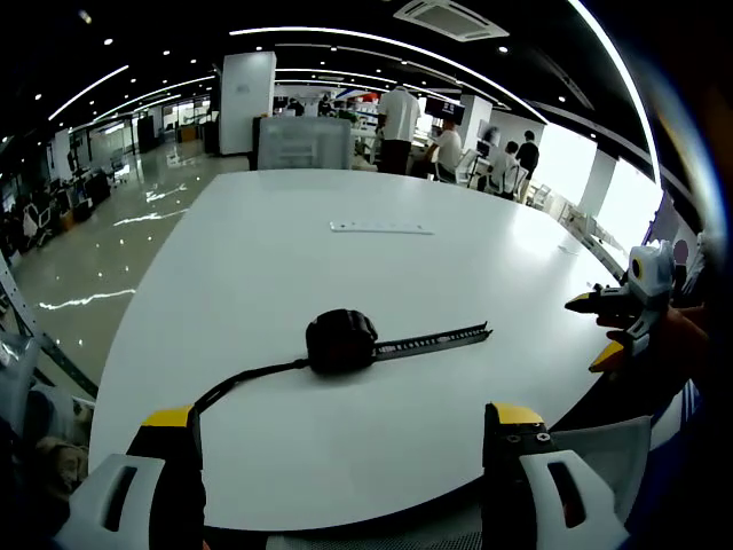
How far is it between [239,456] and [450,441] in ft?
0.821

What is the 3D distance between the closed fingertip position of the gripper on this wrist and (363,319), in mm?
173

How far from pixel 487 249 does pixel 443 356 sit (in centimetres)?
40.7

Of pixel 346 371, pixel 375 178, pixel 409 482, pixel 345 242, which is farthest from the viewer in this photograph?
pixel 375 178

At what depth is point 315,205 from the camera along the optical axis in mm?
651

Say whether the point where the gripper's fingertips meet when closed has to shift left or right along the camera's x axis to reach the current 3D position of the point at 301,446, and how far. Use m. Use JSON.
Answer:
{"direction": "left", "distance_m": 0.063}

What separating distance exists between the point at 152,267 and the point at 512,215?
1251 millimetres

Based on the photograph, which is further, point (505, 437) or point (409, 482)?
point (409, 482)

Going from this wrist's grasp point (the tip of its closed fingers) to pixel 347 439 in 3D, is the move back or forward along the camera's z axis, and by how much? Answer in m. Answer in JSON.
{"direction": "forward", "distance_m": 0.125}

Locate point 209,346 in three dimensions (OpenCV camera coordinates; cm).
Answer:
(-21.2, 8.3, 30.2)

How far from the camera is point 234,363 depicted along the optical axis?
0.953 ft

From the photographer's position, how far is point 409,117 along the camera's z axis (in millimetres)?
2088

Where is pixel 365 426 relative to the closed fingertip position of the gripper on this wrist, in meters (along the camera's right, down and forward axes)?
(0.009, 0.103, 0.138)

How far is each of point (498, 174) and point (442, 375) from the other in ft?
13.365

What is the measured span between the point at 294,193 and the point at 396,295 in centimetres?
50.5

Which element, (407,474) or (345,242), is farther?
(345,242)

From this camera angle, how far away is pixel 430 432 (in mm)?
251

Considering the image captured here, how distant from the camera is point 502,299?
445 millimetres

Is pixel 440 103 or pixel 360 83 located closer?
pixel 440 103

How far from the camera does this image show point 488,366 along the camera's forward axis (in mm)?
326

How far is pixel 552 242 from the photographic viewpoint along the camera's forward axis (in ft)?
2.471

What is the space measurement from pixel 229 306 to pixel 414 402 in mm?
313

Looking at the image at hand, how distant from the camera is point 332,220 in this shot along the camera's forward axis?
23.43 inches

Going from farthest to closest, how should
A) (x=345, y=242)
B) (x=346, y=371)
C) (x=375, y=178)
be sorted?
(x=375, y=178) > (x=345, y=242) > (x=346, y=371)

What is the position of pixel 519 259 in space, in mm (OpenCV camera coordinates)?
(477, -86, 588)

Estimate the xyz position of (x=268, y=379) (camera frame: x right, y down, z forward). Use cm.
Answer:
(-11.1, 11.6, 28.3)

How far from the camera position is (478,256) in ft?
1.835
